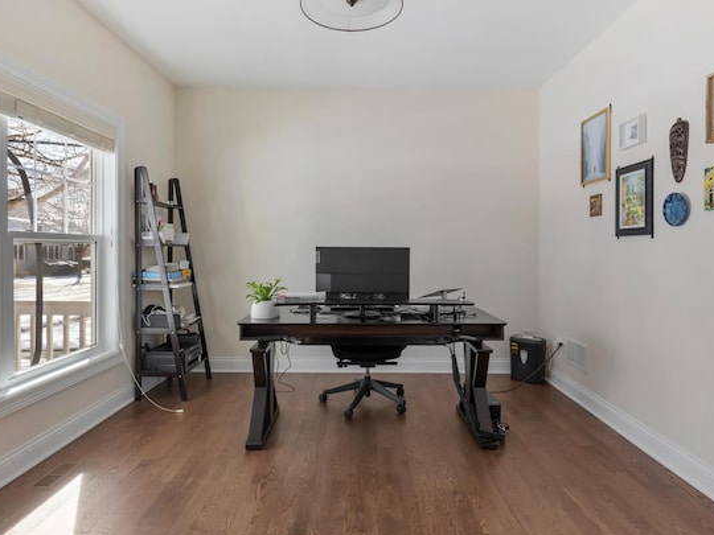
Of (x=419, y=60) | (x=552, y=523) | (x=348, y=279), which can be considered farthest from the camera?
(x=419, y=60)

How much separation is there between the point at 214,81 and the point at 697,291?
13.1 feet

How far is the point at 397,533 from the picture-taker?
5.84 ft

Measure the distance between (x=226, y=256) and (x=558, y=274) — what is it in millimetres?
3015

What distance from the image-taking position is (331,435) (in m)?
2.73

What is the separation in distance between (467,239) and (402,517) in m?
2.77

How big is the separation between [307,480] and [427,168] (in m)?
2.96

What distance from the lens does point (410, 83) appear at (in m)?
4.00

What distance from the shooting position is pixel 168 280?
3413mm

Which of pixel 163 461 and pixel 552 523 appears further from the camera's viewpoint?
pixel 163 461

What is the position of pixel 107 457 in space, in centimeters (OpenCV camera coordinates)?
(-140, 107, 246)

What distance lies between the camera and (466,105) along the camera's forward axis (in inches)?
163

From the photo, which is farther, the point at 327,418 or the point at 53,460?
the point at 327,418

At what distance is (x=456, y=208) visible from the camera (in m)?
4.15

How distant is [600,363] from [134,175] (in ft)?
12.4

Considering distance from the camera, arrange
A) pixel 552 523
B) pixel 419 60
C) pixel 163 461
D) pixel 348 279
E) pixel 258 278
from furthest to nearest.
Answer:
pixel 258 278 → pixel 419 60 → pixel 348 279 → pixel 163 461 → pixel 552 523

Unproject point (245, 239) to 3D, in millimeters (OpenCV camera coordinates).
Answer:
(-1061, -263, 4161)

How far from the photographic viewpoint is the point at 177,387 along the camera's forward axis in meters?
3.75

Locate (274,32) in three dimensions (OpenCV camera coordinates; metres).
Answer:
(-0.58, -1.66, 3.09)

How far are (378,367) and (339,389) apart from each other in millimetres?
1017

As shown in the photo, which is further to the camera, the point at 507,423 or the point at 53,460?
the point at 507,423

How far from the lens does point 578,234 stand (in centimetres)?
341

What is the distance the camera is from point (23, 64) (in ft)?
7.52
